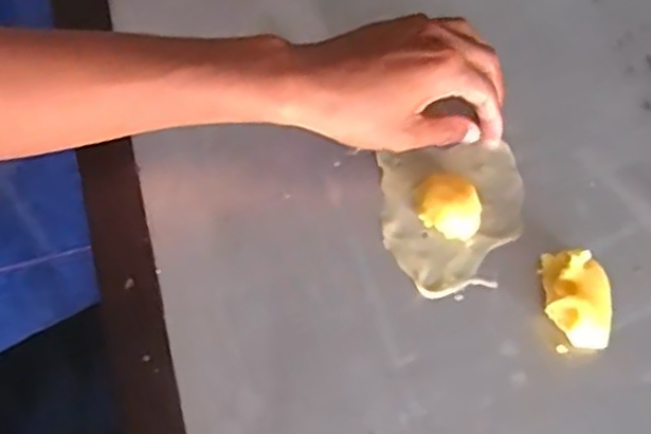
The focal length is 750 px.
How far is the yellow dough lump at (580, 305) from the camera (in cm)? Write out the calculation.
Edge pixels: (570, 249), (587, 350)
True span ≈ 6.0 cm
Span in the image = sqrt((587 - 570)^2 + (350 - 249)^2) = 102 px
Distance = focal length * true span / span in the image = 750 * 6.0 / 102 = 44.1 cm
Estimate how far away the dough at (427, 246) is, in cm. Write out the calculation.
Edge pixels: (445, 147), (444, 297)
True span ≈ 9.2 cm
Span in the image = sqrt((445 - 444)^2 + (297 - 147)^2) = 150 px
Distance = focal length * true span / span in the image = 750 * 9.2 / 150 = 46.0 cm
